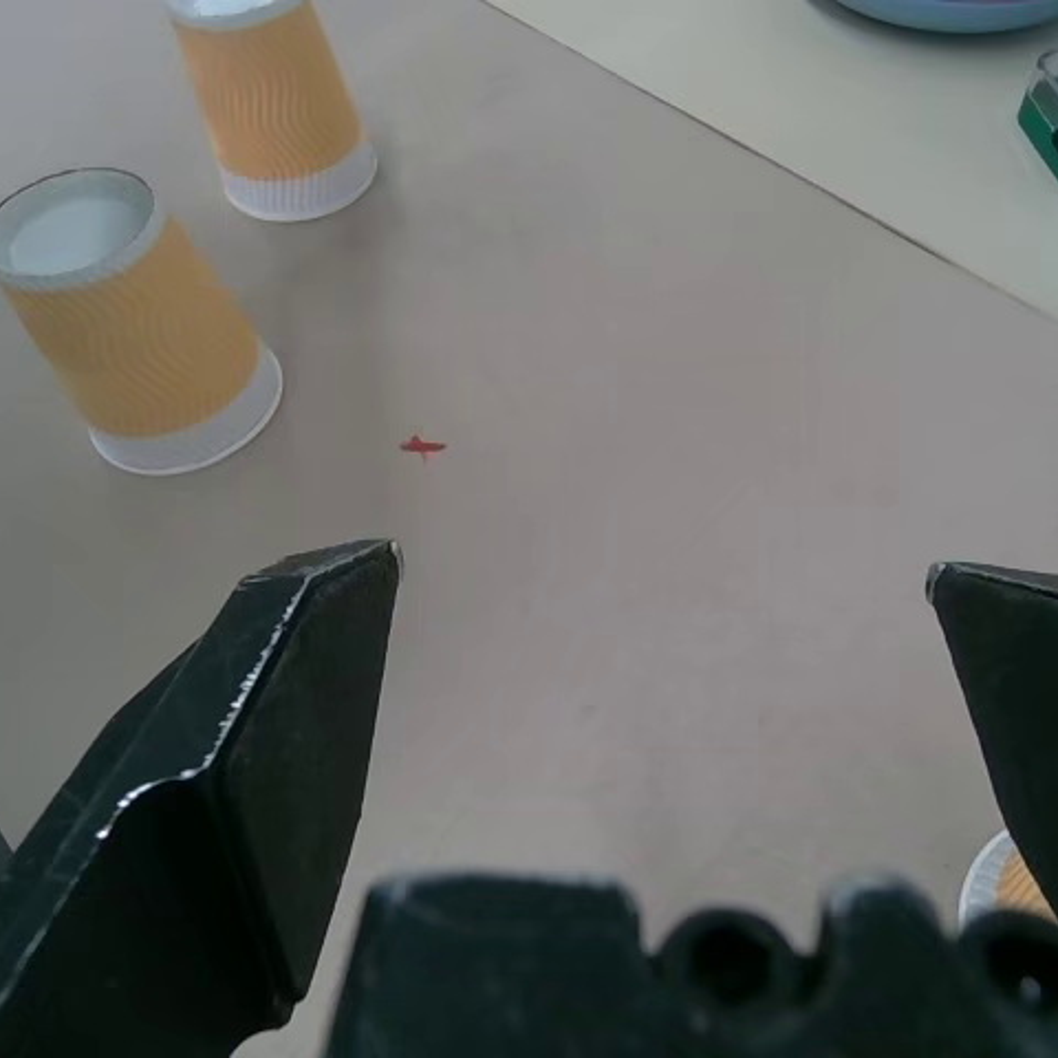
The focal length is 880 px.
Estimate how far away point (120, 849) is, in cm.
5.4
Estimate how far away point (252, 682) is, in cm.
6.4
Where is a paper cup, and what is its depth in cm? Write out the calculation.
Location: (155, 351)
Edge pixels: (56, 368), (208, 266)
Size in pixels = sqrt((208 - 56)^2 + (368 - 266)^2) = 183 px
Real size: about 5.8 cm
Depth = focal length * real size / size in pixels = 880 * 5.8 / 183 = 27.9 cm
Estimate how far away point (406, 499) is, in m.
0.307
